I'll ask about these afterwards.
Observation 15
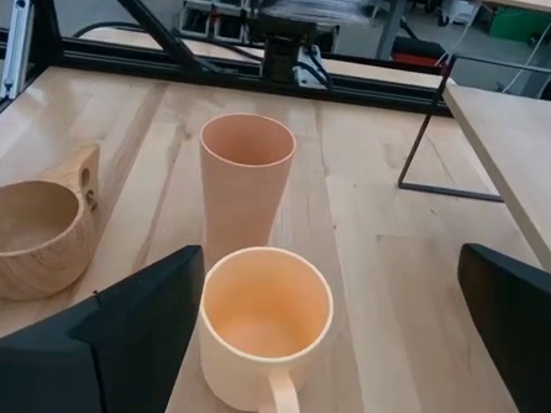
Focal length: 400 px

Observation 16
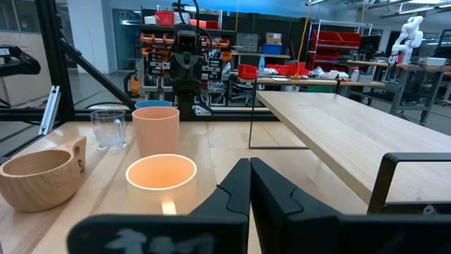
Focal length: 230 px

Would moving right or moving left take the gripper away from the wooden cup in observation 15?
right
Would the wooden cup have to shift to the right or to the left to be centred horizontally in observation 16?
right
